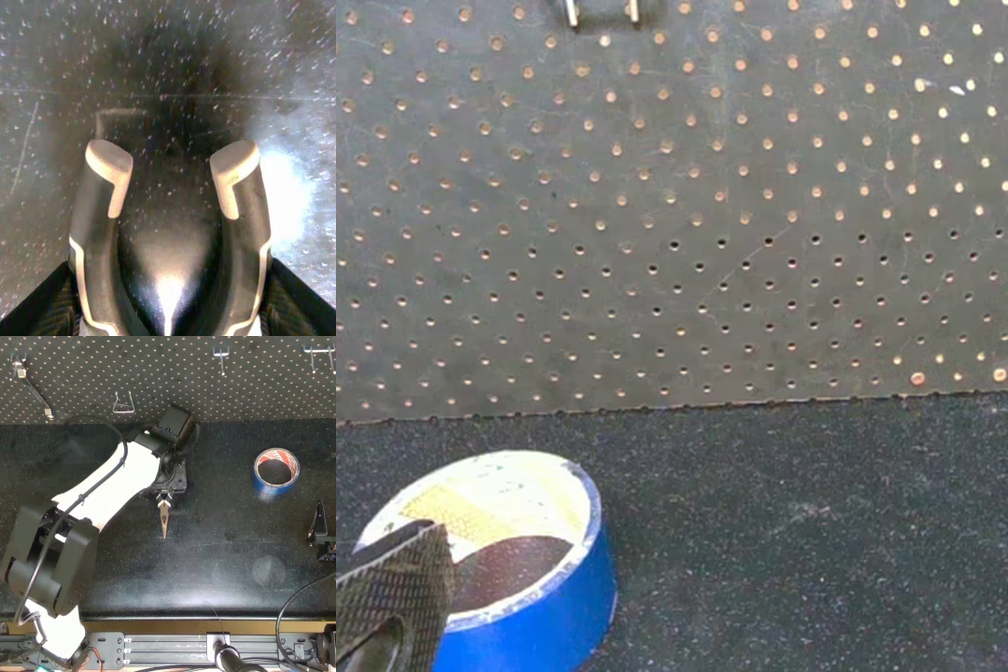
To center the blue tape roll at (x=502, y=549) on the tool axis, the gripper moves 116mm to the left and 149mm down.
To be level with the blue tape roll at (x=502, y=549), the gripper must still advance 132mm.
